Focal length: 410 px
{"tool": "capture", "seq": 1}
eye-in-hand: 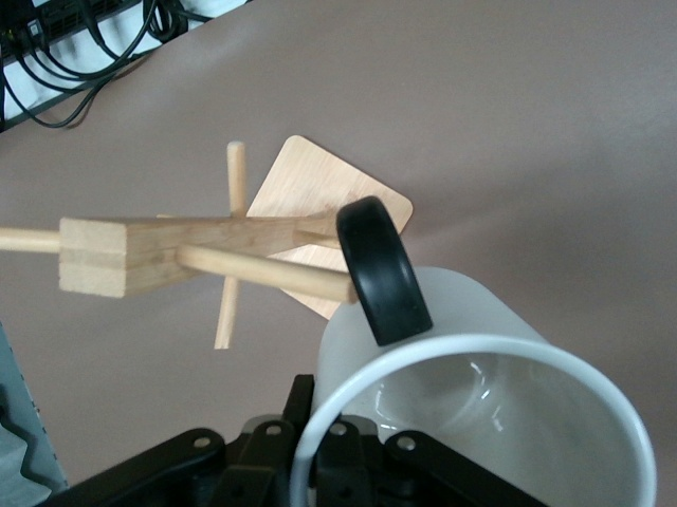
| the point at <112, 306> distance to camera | 20.7 in |
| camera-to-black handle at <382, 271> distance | 4.2 in |
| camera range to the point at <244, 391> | 19.9 in |
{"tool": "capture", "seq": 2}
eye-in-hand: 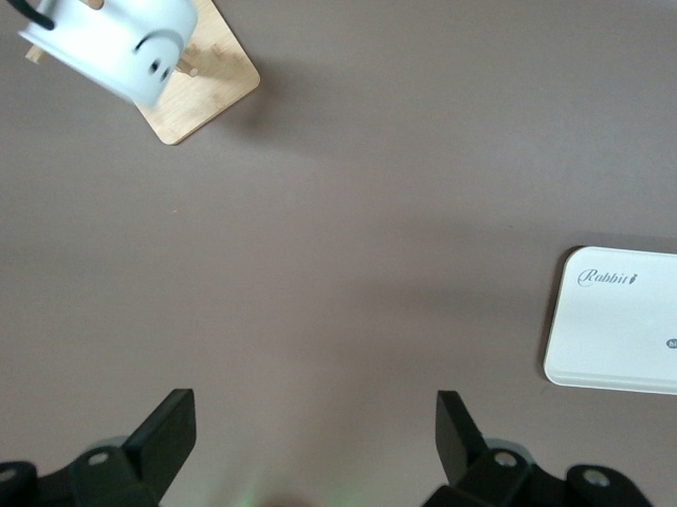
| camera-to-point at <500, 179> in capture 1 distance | 17.0 in |
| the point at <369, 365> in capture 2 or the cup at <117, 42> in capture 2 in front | the cup at <117, 42> in capture 2 |
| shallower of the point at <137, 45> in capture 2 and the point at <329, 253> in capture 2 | the point at <137, 45> in capture 2 |
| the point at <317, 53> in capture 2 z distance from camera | 21.4 in |
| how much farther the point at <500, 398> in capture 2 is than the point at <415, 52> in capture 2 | 4.2 in |
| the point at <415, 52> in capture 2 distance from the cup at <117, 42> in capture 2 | 15.3 in |
